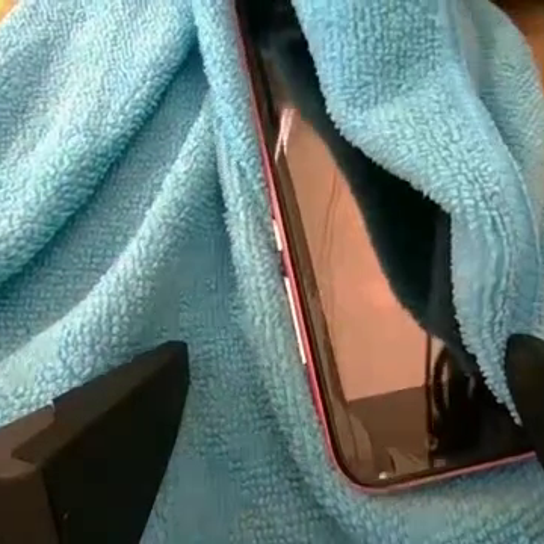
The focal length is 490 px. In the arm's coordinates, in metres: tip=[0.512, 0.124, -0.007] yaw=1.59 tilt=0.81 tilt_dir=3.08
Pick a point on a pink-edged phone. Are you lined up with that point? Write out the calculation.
Pink-edged phone: at (369, 327)
Spot straight below the gripper: (350, 362)
Error right in the picture ≈ 0.004 m
Error up in the picture ≈ 0.007 m
Picture right, in the arm's axes = (cos(yaw), sin(yaw)) = (cos(1.59), sin(1.59)) = (-0.019, 1.000)
Picture up, in the arm's axes = (-sin(yaw), cos(yaw)) = (-1.000, -0.019)
Move = error right × picture right + error up × picture up = 0.004 × (-0.019, 1.000) + 0.007 × (-1.000, -0.019) = (-0.007, 0.004) m
Target = tip + move = (0.512, 0.124) + (-0.007, 0.004) = (0.505, 0.128) m
Distance to move = √((-0.007)² + 0.004²) = 0.008 m
Lined up (within 0.02 m)? 0.008 < 0.02, so yes
